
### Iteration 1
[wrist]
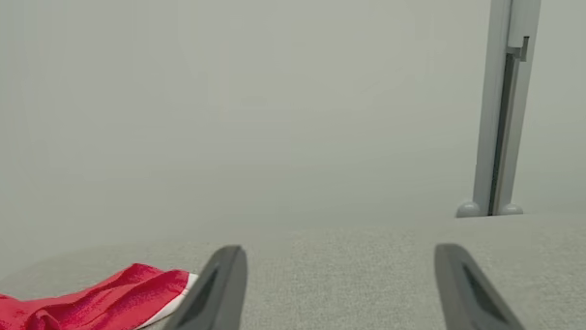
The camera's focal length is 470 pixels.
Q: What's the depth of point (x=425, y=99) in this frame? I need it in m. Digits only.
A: 0.724
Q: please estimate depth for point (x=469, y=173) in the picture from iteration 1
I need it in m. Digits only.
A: 0.761

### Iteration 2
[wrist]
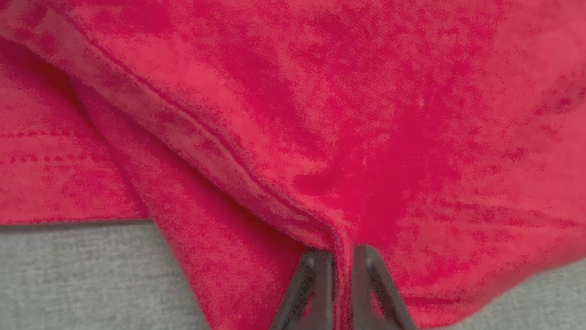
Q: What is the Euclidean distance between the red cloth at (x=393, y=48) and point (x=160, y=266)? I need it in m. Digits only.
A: 0.080
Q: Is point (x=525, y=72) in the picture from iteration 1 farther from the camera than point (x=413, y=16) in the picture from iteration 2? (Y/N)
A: Y

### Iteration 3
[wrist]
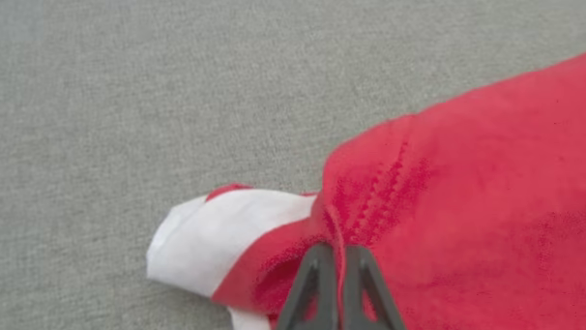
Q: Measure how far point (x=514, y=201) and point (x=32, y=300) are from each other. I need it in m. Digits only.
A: 0.151
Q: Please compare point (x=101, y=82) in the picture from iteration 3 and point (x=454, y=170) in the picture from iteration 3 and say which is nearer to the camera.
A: point (x=454, y=170) in the picture from iteration 3
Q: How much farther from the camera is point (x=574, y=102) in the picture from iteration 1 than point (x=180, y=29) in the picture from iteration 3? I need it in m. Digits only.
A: 0.434
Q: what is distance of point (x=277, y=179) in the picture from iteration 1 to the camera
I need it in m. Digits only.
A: 0.786
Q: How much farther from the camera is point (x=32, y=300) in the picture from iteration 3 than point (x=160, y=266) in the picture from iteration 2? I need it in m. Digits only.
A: 0.038
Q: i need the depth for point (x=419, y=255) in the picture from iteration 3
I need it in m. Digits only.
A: 0.125
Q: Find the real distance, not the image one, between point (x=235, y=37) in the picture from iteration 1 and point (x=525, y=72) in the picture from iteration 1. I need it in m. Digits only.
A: 0.427
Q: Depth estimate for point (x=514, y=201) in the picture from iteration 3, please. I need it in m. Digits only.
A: 0.131
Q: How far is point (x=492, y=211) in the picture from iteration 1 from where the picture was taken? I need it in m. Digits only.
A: 0.783
